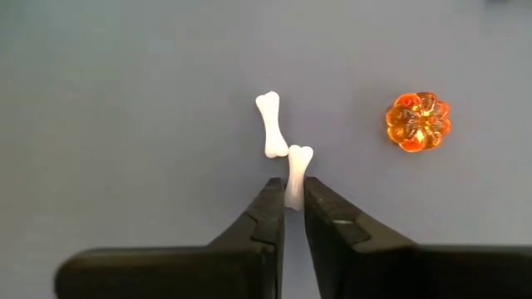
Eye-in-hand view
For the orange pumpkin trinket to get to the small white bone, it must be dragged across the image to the left.
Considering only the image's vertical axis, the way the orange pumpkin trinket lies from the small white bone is up.
